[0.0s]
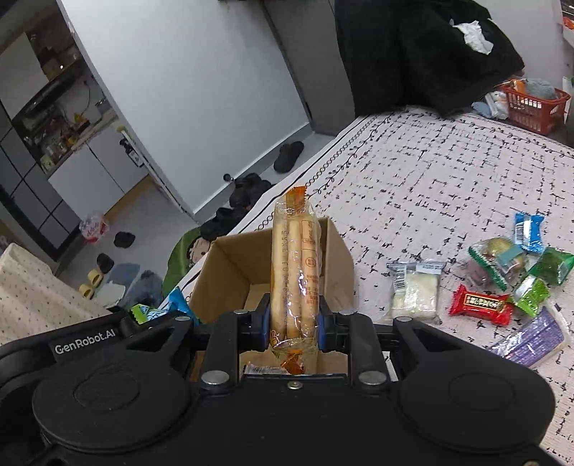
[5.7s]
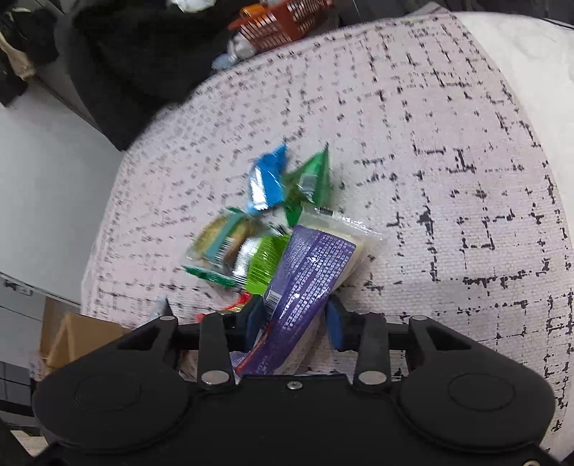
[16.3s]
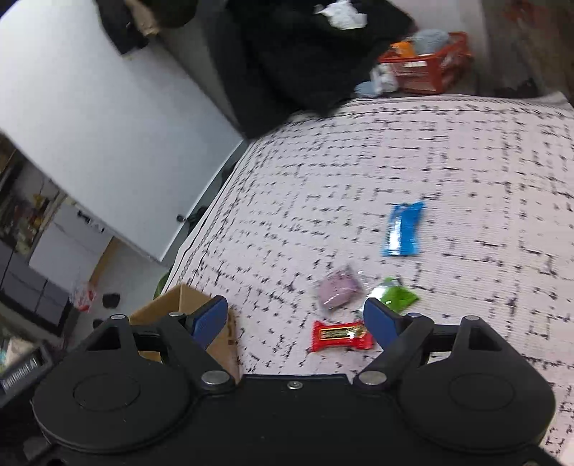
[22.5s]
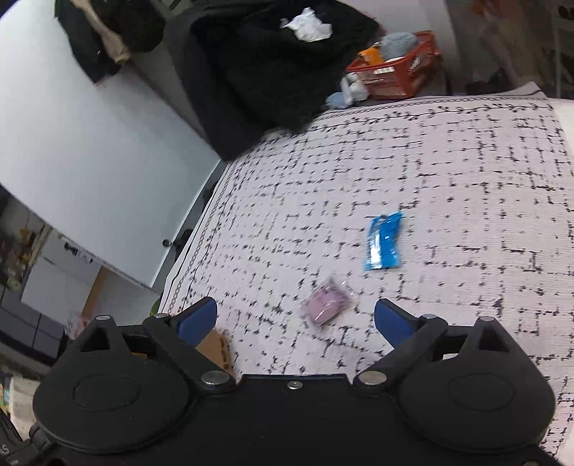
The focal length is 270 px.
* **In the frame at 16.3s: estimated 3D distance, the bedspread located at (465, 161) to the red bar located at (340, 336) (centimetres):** 25.6
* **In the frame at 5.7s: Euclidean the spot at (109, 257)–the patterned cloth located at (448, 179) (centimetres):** 47.0
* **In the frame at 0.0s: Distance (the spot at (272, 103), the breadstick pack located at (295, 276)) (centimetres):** 148.4
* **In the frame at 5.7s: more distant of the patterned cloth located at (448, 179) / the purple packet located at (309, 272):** patterned cloth
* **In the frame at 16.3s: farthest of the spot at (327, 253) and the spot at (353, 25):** spot at (353, 25)
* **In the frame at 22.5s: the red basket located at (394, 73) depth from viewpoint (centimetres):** 37.6
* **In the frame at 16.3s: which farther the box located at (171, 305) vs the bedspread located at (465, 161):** box
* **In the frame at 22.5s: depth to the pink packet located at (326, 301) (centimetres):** 27.8
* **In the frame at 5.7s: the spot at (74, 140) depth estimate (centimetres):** 99.2
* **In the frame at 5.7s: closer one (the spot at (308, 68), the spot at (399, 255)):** spot at (399, 255)
